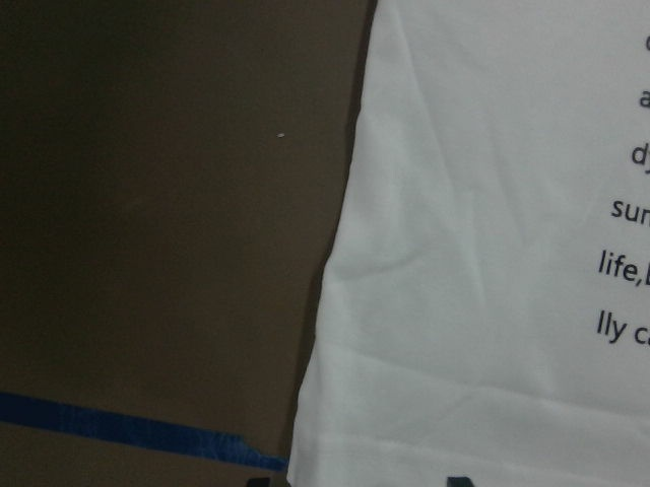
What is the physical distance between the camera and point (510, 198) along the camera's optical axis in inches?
6.86

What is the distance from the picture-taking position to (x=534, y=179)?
176 millimetres

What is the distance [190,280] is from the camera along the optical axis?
6.39 inches

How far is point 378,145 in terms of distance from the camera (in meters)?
0.17

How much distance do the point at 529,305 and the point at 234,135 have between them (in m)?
0.12

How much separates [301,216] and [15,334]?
0.10m

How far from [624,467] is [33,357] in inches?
8.50

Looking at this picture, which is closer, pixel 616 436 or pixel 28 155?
pixel 28 155

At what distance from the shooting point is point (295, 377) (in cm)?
16.7

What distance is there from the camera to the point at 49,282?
157 mm

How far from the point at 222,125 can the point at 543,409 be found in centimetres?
15.6

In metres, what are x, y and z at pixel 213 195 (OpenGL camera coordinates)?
(-0.039, 0.018, -0.163)

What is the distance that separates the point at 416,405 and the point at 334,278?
5.4cm

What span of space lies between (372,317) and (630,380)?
103mm

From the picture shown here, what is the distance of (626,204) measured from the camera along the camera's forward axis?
0.588 feet

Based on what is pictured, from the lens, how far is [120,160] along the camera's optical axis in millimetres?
160

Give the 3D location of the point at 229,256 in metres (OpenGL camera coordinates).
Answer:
(-0.033, -0.003, -0.164)

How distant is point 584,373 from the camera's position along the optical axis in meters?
0.18

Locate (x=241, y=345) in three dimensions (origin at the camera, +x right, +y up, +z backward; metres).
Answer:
(-0.029, -0.034, -0.164)
